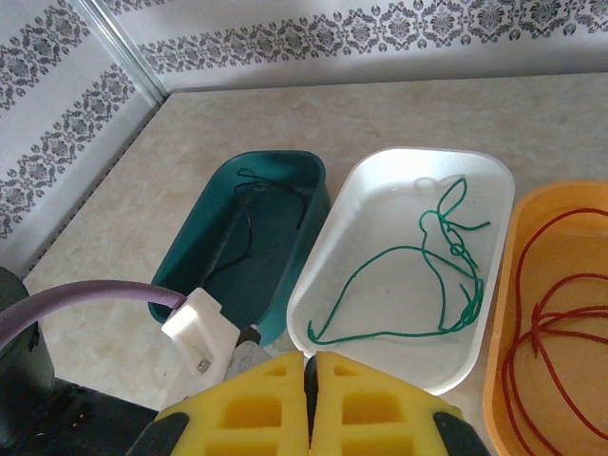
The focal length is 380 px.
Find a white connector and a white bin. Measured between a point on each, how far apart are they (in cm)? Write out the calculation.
White connector: at (201, 328), depth ≈ 16.1 cm
White bin: at (328, 275), depth ≈ 39.0 cm
Offset across the image ≈ 6.9 cm
Depth offset = 39.0 - 16.1 = 22.9 cm
Straight-line distance = √(offset across the image² + depth offset²) = √(6.9² + 22.9²) = 23.9 cm
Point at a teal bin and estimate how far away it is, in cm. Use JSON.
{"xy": [195, 242], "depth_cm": 46.8}
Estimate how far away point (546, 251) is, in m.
0.350
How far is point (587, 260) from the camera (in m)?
0.333
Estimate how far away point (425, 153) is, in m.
0.396
